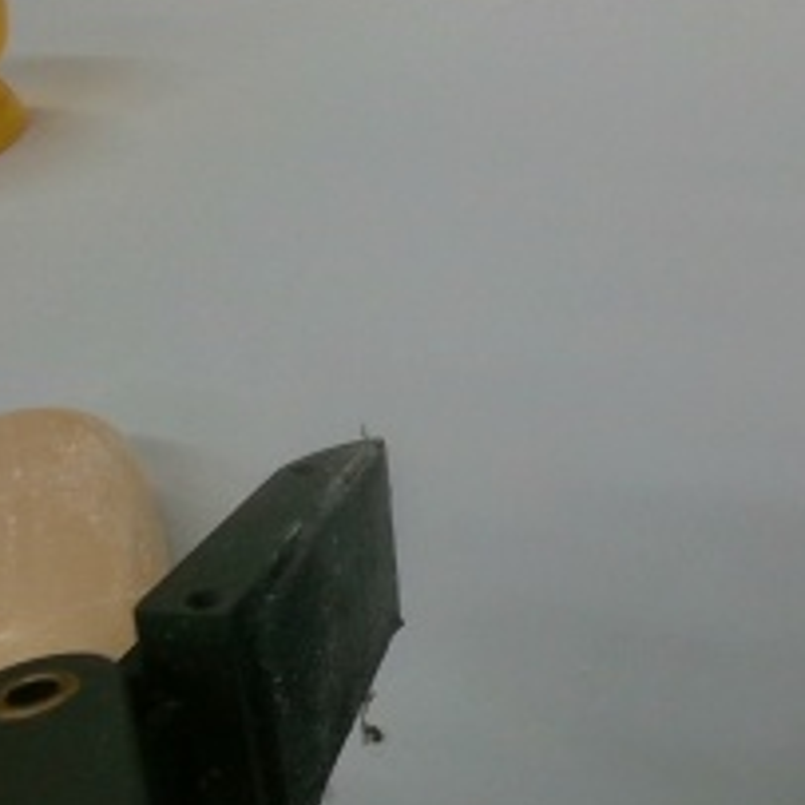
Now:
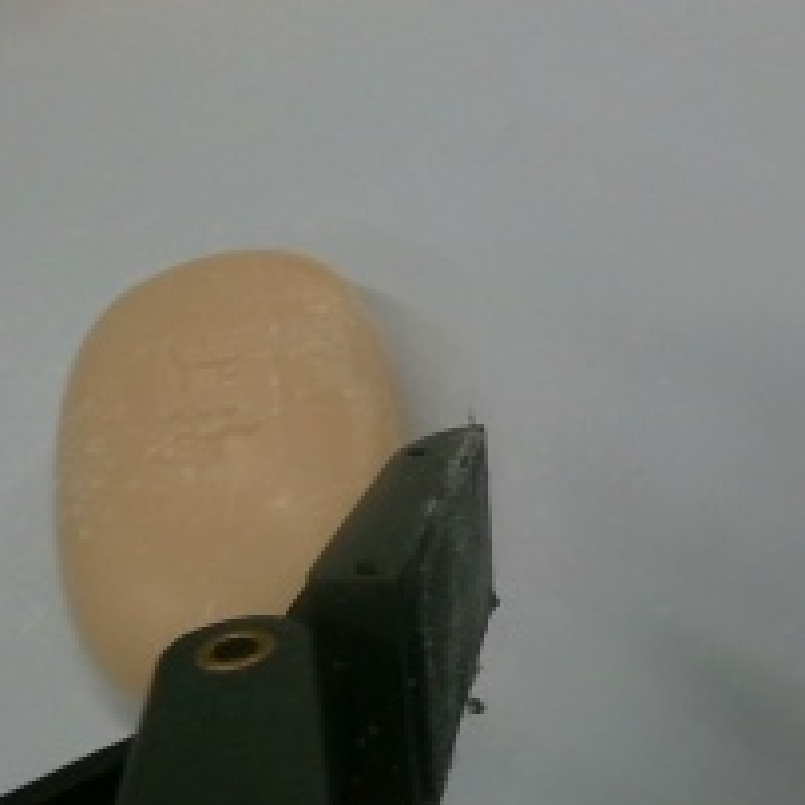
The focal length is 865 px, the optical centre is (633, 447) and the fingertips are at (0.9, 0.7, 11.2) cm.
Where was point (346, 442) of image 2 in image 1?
[88, 564]
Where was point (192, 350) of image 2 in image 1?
out of view
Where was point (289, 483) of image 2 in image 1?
[17, 614]
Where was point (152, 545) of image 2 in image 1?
out of view
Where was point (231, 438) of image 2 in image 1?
out of view
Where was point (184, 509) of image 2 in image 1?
out of view
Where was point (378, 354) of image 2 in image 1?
[137, 482]
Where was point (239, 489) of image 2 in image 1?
out of view
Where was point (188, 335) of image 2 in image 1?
out of view
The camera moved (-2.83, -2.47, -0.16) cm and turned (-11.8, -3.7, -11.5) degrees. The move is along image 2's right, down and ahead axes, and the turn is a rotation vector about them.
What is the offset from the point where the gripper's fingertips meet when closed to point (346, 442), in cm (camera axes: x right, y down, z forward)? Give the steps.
Match in image 1: (88, 564)
Lens distortion: small
Without the rotation = (88, 564) rotated by (11.8, 3.7, 11.5) degrees = (166, 283)
Parallax in x = 166 - 346 = -180 px
Pixels from centre = 166 - 633 = -467 px
Depth = (focal length × move right - pixels from centre × move ahead) / parallax = (865 × (-2.83) - (-467) × (-0.16)) / (-180) = (-2447.95 - 74.72) / (-180) = -2522.67 / (-180) = 14.0 cm
Right of the camera = (x - centre x) × depth / focal length = (346 - 633) × 14.0 / 865 = -4.6 cm
Down from the camera = (y - centre y) × depth / focal length = (442 - 447) × 14.0 / 865 = -0.1 cm
Offset = (right, down, depth) - fingertips = (-4.6, -0.1, 14.0) - (0.9, 0.7, 11.2) = (-5.5, -0.8, 2.8) cm
Between the fingers? no
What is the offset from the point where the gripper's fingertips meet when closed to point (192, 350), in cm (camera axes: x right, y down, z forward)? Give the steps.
Match in image 1: out of view, so can't triangulate
Depth ≈ 14.4 cm
Right of the camera = (x - centre x) × depth / focal length = (192 - 633) × 14.4 / 865 = -7.3 cm
Down from the camera = (y - centre y) × depth / focal length = (350 - 447) × 14.4 / 865 = -1.6 cm
Offset = (right, down, depth) - fingertips = (-7.3, -1.6, 14.4) - (0.9, 0.7, 11.2) = (-8.2, -2.3, 3.2) cm
Between the fingers? no
